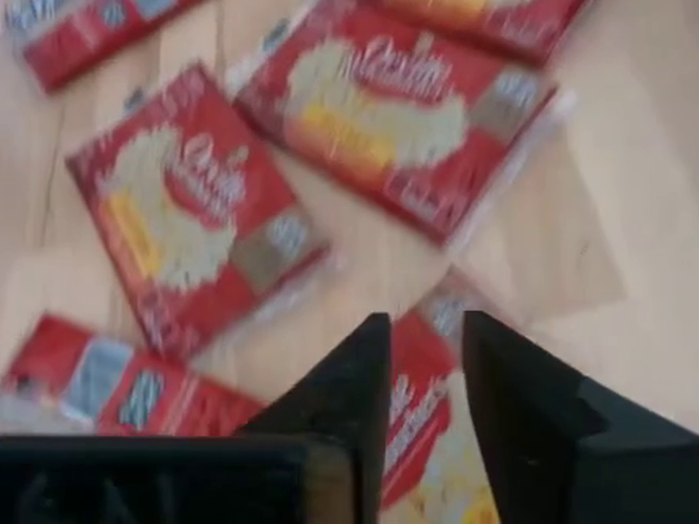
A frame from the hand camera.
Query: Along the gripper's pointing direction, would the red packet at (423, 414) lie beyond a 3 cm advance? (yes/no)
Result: Yes.
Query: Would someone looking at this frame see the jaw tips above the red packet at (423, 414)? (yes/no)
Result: Yes.
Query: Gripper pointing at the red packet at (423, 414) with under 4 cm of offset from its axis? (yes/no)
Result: No.
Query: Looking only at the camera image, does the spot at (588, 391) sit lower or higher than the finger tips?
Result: Lower.
